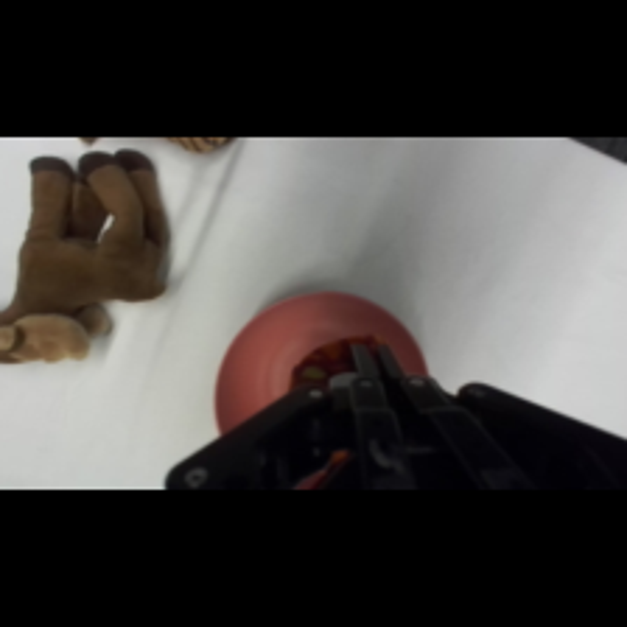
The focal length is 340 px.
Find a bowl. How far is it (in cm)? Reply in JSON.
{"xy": [267, 365], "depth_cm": 31.4}
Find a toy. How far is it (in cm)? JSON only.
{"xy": [85, 258], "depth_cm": 25.9}
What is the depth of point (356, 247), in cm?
31.7
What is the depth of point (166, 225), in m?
0.304
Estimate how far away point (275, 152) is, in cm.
30.5
